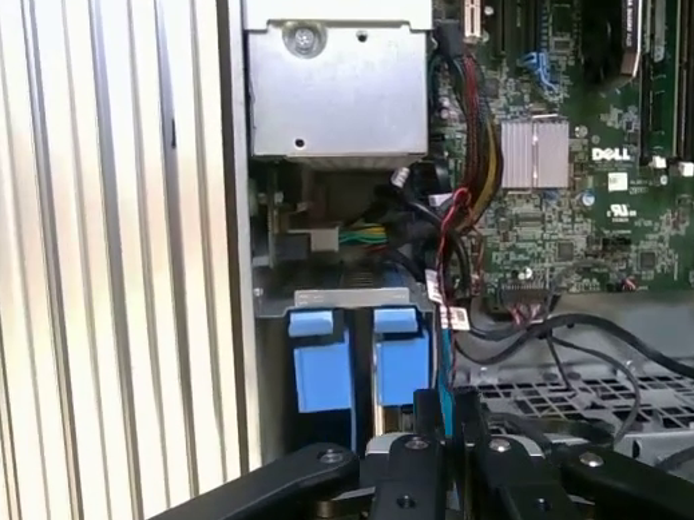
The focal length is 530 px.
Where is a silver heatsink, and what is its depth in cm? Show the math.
Location: (532, 154)
Edges: (534, 120), (534, 189)
Span in pixels = 189 - 120 = 69 px
Real span ≈ 4.3 cm
Distance = focal length * real span / span in pixels = 530 * 4.3 / 69 = 33.0 cm
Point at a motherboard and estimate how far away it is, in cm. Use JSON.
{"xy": [578, 209], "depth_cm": 34.7}
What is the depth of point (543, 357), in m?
0.368
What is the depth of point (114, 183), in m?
0.340
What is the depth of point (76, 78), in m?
0.330
